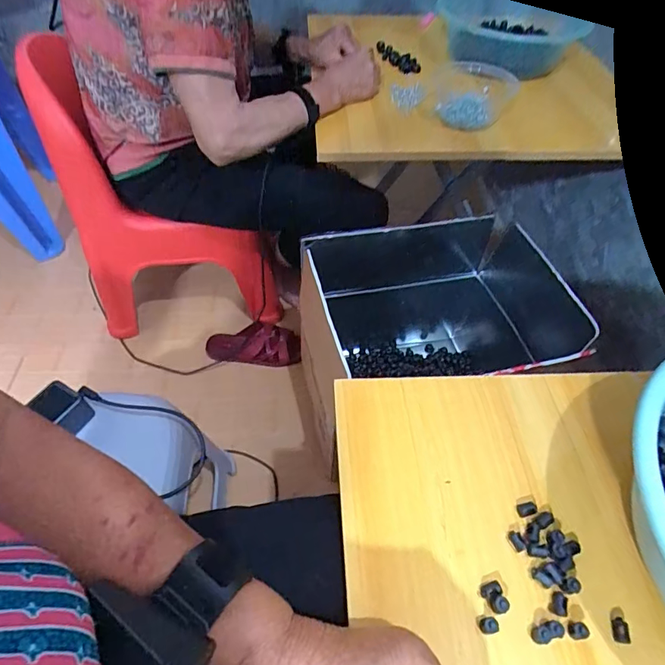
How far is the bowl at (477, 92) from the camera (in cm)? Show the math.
Edges: (435, 89), (519, 89)
True size ≈ 15.0 cm
Apparent size = 519 - 435 = 84 px
Focal length ≈ 450 px
Depth = focal length · true size / apparent size = 450 · 15.0 / 84 = 80.4 cm
